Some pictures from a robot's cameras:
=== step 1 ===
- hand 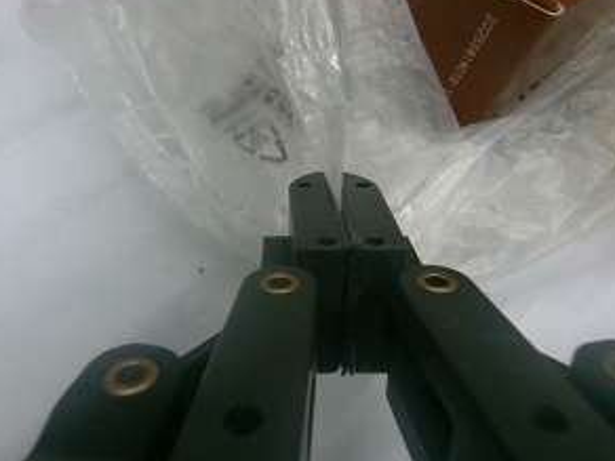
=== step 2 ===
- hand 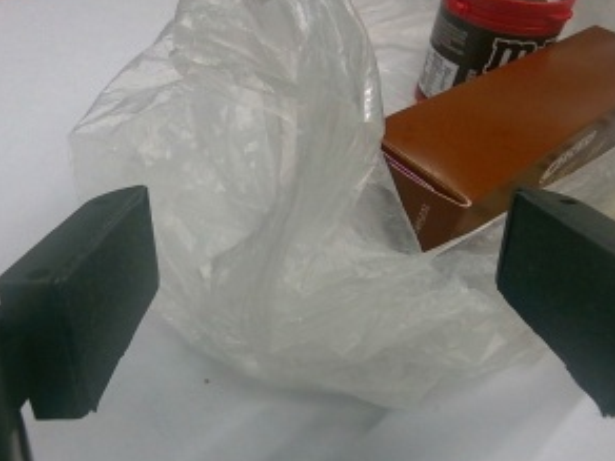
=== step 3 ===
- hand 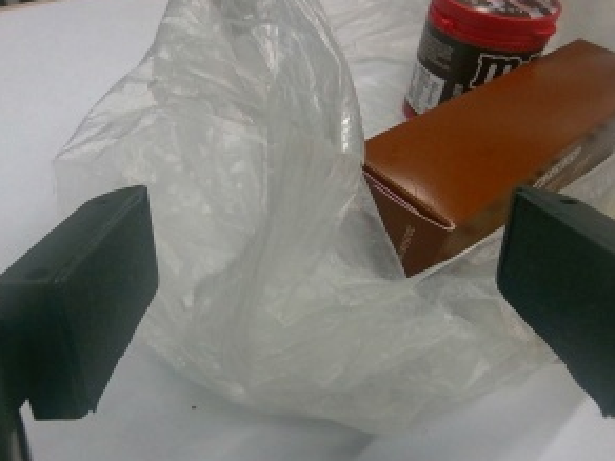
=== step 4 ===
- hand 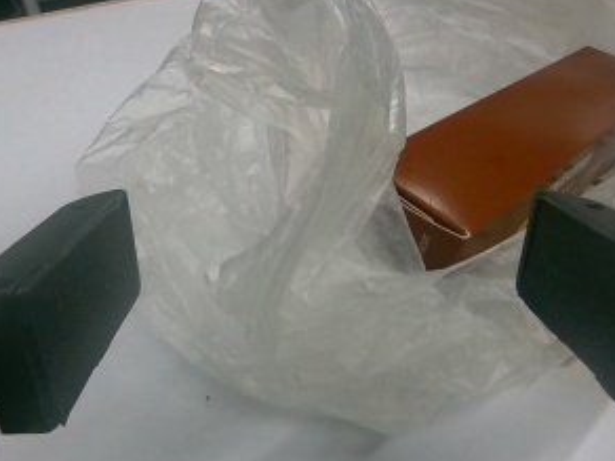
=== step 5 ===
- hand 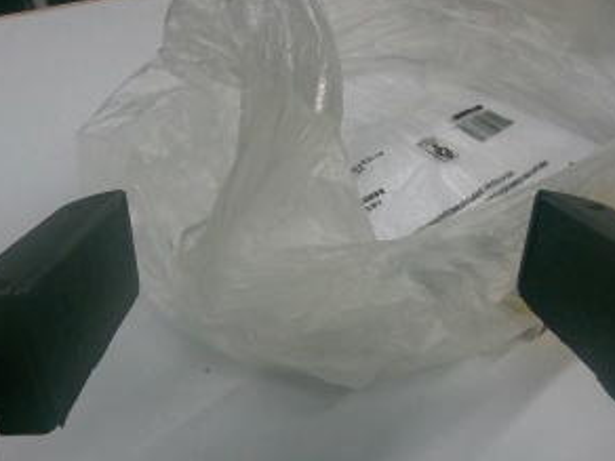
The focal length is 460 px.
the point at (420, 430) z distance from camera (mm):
153
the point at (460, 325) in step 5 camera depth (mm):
139
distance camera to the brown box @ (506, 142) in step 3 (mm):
175
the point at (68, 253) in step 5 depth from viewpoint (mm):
73
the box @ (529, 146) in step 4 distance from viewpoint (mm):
179
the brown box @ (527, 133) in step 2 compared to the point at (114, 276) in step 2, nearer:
point at (114, 276) in step 2
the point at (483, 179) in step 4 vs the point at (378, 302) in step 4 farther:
point at (483, 179) in step 4
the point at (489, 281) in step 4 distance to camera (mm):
131
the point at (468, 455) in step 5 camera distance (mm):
148
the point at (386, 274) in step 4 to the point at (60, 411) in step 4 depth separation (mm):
50
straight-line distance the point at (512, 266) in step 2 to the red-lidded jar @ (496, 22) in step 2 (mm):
168
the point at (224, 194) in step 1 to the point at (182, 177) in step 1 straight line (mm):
13
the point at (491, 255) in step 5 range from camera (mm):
142
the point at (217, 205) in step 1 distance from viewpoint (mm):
121
